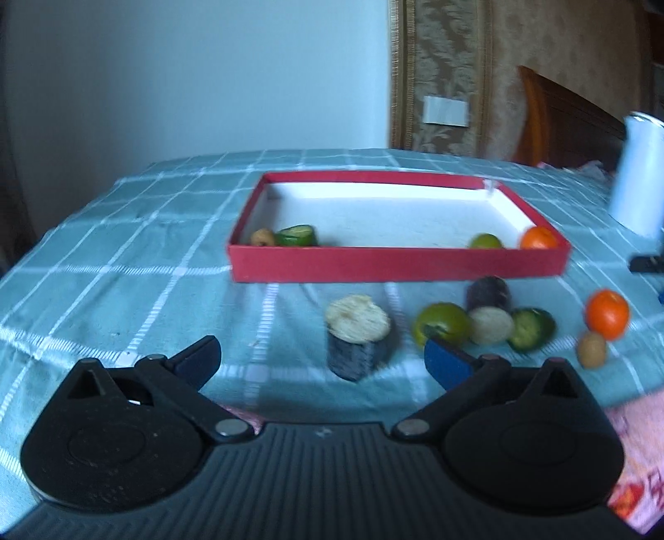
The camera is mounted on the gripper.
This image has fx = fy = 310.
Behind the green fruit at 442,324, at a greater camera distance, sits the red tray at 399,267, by 6.7 cm.
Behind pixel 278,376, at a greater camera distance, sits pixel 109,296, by 5.4 cm.
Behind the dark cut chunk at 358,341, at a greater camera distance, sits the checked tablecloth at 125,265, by 10.9 cm.
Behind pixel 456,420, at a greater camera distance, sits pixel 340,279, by 16.9 cm.
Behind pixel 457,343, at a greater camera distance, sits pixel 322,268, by 6.9 cm.
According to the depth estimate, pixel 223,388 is 15.3 cm from the camera.
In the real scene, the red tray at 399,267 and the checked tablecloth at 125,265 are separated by 25.2 cm, point to point.
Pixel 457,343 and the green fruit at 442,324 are 1.5 cm apart.
